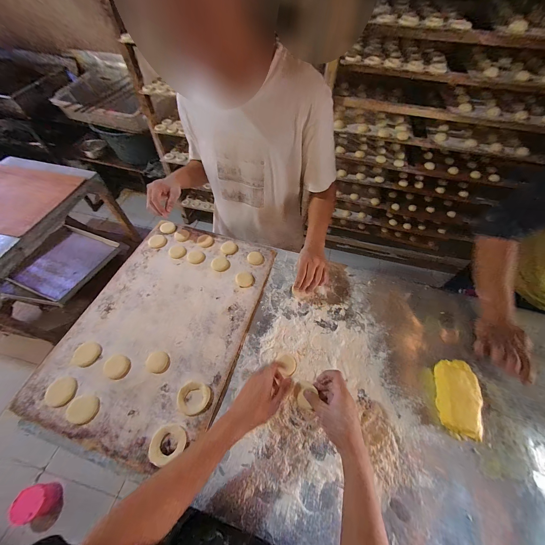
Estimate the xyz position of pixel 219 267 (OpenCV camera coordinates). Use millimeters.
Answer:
(-163, -14, 713)

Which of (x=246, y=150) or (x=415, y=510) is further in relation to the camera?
(x=246, y=150)

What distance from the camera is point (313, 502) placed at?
429mm

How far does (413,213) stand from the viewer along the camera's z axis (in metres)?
1.499

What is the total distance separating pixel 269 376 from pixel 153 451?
0.905ft

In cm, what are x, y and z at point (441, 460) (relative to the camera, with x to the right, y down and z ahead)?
(34.2, 38.0, 46.9)

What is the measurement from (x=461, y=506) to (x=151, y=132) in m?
2.007

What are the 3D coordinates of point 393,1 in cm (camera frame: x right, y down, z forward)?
(48.5, -108.6, 93.1)

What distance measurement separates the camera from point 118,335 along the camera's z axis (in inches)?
22.91

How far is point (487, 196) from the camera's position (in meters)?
1.219

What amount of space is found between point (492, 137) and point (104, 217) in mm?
2890

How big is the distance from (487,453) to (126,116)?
7.065 ft

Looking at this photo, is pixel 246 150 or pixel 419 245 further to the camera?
pixel 419 245

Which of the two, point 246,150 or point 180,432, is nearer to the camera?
point 180,432

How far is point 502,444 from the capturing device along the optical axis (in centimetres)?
47.9

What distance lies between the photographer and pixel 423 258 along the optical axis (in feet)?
5.544

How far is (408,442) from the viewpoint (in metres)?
0.485

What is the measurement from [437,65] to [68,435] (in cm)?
160.5

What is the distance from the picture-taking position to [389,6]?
0.943 m

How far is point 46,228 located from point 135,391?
1138 mm

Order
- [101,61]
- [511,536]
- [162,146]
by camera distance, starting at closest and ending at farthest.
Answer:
[511,536] → [162,146] → [101,61]

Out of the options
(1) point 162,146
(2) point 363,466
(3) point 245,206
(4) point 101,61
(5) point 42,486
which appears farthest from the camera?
(4) point 101,61

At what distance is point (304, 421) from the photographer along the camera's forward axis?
50.6cm
